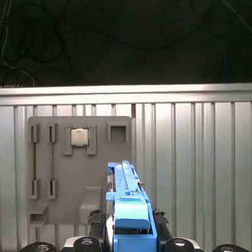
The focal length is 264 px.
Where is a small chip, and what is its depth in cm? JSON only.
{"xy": [79, 136], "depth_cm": 51.2}
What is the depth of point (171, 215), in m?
0.530
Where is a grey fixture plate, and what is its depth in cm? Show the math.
Position in the image: (79, 167)
Endpoints: (78, 116), (78, 227)
Apparent size = 227 - 116 = 111 px
True size ≈ 22.4 cm
Distance = focal length * true size / apparent size = 264 * 22.4 / 111 = 53.3 cm
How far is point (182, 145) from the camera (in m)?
0.529
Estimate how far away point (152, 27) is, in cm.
135.0
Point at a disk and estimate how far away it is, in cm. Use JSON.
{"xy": [126, 194], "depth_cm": 15.9}
